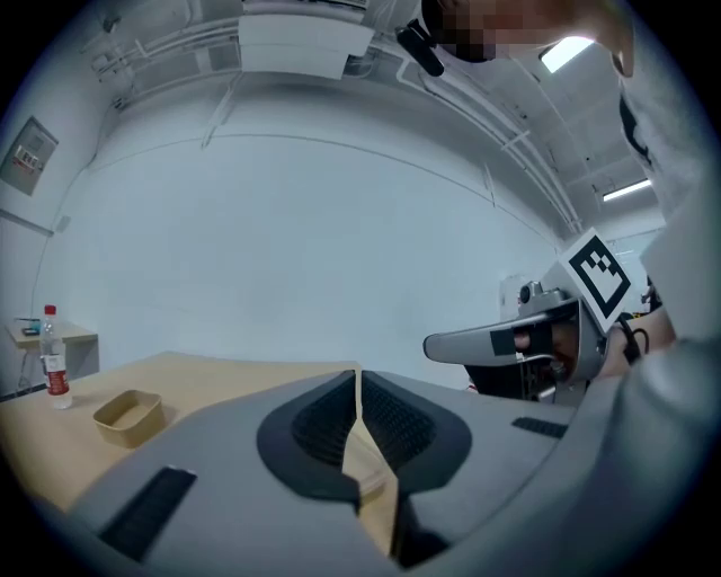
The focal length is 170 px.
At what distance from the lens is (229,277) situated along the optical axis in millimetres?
723

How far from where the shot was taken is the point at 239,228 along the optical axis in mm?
756

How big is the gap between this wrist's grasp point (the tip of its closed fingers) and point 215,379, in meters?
0.693

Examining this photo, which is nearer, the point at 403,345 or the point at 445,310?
the point at 403,345

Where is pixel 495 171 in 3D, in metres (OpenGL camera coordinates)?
(1.828, 1.607, -1.697)

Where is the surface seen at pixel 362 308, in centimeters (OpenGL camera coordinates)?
(0.4, -10.5, -92.0)

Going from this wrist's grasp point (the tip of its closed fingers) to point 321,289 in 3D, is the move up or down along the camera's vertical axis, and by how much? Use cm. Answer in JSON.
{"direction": "up", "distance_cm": 5.3}

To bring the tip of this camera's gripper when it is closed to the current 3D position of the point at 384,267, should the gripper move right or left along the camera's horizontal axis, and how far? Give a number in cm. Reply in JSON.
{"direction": "right", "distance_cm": 12.9}

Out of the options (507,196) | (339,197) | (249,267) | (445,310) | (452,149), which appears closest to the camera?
(249,267)

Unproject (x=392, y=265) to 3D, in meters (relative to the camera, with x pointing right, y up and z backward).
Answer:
(0.187, 0.142, -1.008)

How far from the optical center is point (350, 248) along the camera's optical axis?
3.075 ft

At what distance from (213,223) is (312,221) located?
1.812 ft

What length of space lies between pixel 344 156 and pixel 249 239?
2.727ft

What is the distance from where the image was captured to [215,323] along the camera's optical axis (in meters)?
0.680

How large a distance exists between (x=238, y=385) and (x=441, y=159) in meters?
2.145

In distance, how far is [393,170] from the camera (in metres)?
1.103

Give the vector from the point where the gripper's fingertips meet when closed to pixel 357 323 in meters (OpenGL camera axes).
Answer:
(-0.029, -0.135, -0.793)

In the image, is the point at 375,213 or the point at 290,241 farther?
the point at 375,213

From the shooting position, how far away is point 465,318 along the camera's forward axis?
1.169 meters

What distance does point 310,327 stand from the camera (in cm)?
82.5

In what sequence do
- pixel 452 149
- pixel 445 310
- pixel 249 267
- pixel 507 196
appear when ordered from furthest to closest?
1. pixel 507 196
2. pixel 452 149
3. pixel 445 310
4. pixel 249 267

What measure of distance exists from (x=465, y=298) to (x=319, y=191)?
4.156 feet

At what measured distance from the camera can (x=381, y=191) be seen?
1.044m

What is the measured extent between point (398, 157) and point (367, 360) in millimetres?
1484

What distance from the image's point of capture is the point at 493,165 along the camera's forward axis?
1.729 m

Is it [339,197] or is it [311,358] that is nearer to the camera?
[311,358]

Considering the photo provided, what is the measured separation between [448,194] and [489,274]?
798mm
